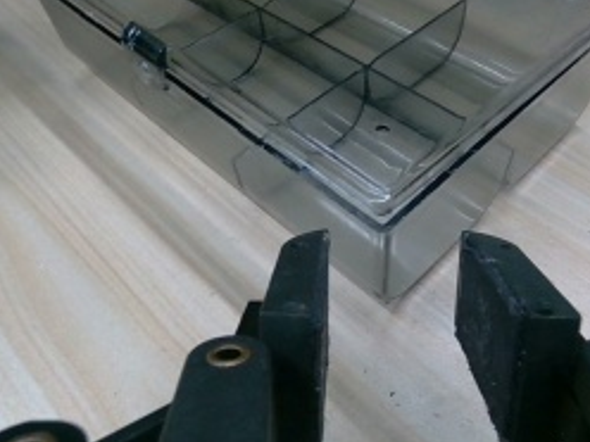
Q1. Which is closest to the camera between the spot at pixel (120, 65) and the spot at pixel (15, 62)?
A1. spot at pixel (120, 65)

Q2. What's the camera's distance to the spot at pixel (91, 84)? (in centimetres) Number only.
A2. 24.0

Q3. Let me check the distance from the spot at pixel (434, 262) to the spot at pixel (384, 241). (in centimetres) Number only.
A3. 4.5

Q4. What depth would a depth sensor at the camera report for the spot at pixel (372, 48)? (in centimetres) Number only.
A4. 23.2

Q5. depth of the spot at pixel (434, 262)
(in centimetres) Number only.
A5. 16.1

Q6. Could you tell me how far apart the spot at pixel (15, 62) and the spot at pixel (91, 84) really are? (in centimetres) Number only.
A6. 4.6

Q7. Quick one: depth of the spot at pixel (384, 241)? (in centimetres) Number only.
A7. 12.3

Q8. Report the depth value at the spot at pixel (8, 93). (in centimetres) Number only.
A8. 24.3

